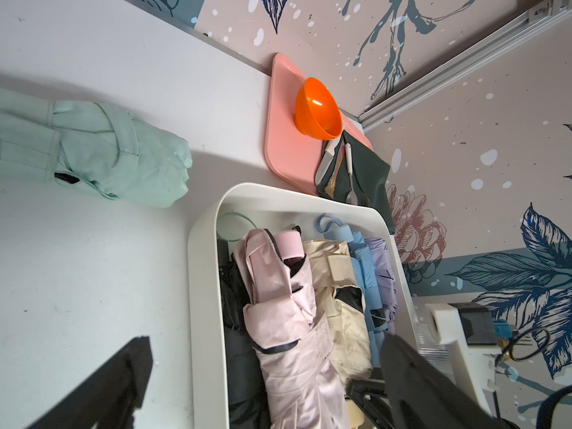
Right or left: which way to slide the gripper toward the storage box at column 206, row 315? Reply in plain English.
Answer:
Relative to the end effector, the storage box at column 206, row 315 falls on the left.
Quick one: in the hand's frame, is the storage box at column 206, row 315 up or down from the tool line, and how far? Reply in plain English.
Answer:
In the gripper's own frame, the vertical correction needed to align with the storage box at column 206, row 315 is 78 mm down.
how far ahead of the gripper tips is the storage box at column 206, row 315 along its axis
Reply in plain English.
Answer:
The forward distance from the fingertips along the gripper's pointing direction to the storage box at column 206, row 315 is 81 mm.
